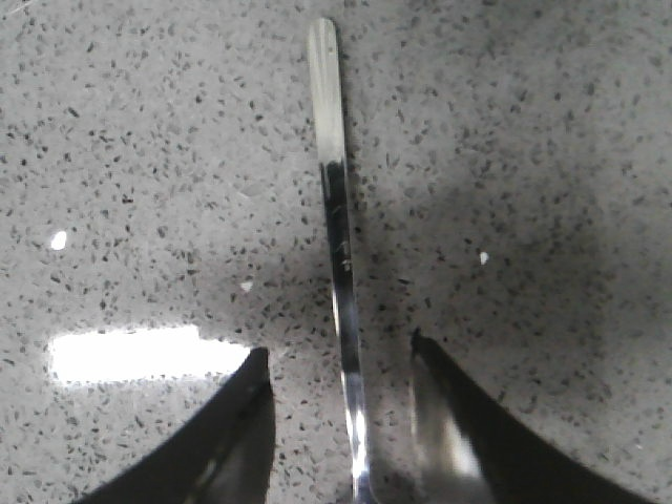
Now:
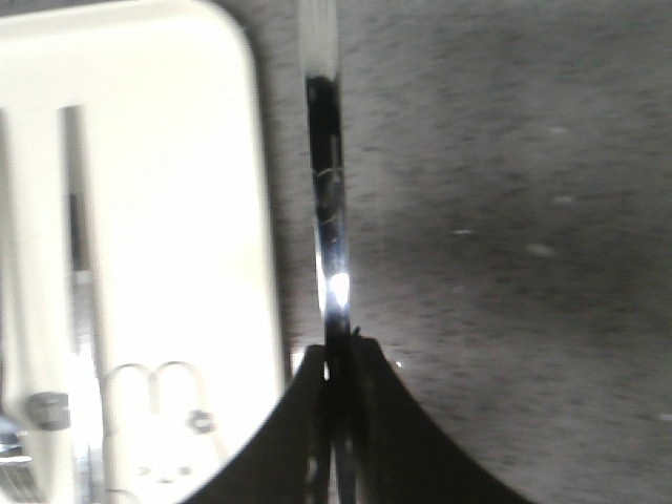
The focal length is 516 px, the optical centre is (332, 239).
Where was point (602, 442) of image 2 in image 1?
out of view
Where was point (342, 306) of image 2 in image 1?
moved
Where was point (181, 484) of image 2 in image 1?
out of view
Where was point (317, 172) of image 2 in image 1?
moved
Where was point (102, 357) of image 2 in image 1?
out of view
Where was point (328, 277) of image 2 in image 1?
moved
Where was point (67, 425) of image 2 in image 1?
out of view
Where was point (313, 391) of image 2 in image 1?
on the gripper
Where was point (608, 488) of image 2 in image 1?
out of view
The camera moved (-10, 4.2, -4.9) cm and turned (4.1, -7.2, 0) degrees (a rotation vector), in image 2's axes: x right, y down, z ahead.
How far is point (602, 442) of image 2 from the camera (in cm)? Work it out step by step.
Same point in image 1: out of view, so can't triangulate
Depth ≈ 20.6 cm
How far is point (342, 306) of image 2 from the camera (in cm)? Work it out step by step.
Same point in image 1: it moved, so can't triangulate
Depth ≈ 10.3 cm
